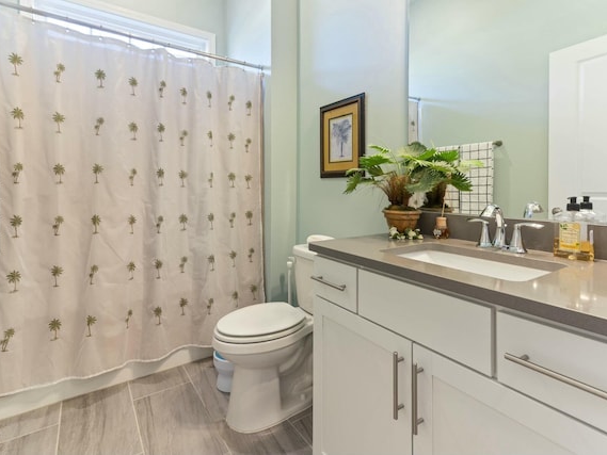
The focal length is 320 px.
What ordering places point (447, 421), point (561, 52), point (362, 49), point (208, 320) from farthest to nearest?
1. point (208, 320)
2. point (362, 49)
3. point (561, 52)
4. point (447, 421)

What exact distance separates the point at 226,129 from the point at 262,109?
0.29m

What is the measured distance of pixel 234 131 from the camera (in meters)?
2.08

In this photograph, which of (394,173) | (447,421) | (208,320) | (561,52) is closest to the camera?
(447,421)

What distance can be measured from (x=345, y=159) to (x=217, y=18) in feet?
5.74

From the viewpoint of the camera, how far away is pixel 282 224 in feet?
7.15

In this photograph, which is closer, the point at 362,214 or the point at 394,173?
the point at 394,173

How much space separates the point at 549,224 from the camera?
102 cm

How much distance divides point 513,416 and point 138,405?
1.75m

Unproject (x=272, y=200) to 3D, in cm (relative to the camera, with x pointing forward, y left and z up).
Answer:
(213, 21, 18)

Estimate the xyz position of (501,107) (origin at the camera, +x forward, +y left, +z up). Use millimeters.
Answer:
(1154, -717, 435)

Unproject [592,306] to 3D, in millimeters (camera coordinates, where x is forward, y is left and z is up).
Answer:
(547, -495, -135)

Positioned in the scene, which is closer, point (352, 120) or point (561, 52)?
point (561, 52)

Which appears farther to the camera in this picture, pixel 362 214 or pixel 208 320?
pixel 208 320

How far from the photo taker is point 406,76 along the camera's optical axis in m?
1.45

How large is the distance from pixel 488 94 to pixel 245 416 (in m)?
1.70

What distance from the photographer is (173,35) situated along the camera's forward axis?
7.95 feet

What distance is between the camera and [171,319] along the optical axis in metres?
1.96

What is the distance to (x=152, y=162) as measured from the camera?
1870mm

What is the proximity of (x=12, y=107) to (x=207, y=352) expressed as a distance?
1706 mm

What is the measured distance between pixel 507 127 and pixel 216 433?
1.76 m

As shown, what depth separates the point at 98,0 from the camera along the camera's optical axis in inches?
82.1

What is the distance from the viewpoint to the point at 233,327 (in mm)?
1492
